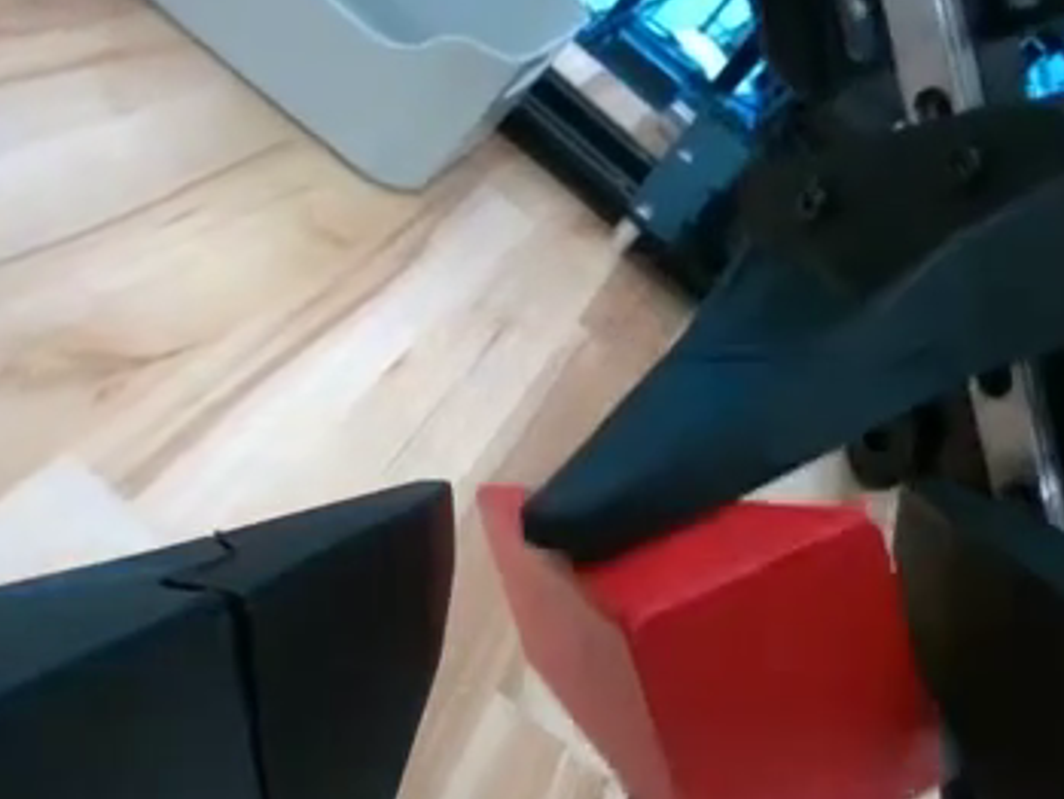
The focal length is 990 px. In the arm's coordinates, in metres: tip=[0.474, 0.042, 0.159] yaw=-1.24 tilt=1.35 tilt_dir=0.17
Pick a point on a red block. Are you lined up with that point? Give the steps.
Red block: at (742, 663)
Going straight down, the gripper lands at: (674, 524)
Offset right in the image ≈ 0.001 m
Offset up in the image ≈ -0.022 m
Image right, in the arm's axes = (cos(yaw), sin(yaw)) = (cos(-1.24), sin(-1.24)) = (0.325, -0.946)
Image up, in the arm's axes = (-sin(yaw), cos(yaw)) = (0.946, 0.325)
Move = offset right × image right + offset up × image up = 0.001 × (0.325, -0.946) + (-0.022) × (0.946, 0.325) = (-0.020, -0.008) m
Goal = tip + move = (0.474, 0.042) + (-0.020, -0.008) = (0.454, 0.034) m
Distance to move = √((-0.020)² + (-0.008)²) = 0.022 m
Lined up (within 0.02 m)? 0.022 ≥ 0.02, so no
